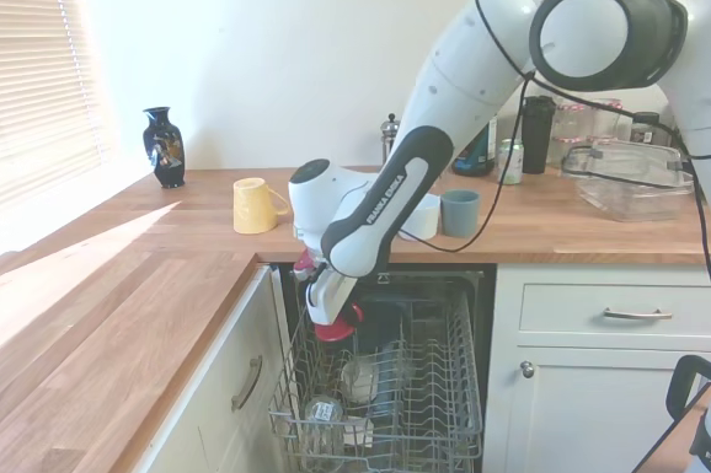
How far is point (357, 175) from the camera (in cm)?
75.0
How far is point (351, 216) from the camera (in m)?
0.67
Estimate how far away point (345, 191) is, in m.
0.75
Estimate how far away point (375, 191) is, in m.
0.63
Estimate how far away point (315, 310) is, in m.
0.81
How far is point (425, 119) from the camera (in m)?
0.59
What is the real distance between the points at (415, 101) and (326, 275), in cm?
33.9
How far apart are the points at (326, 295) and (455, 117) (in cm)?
36.9
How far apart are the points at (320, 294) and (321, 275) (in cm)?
3.5
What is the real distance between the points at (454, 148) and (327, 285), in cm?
33.2
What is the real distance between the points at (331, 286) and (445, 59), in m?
0.41
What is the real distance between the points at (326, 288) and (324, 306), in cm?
3.0
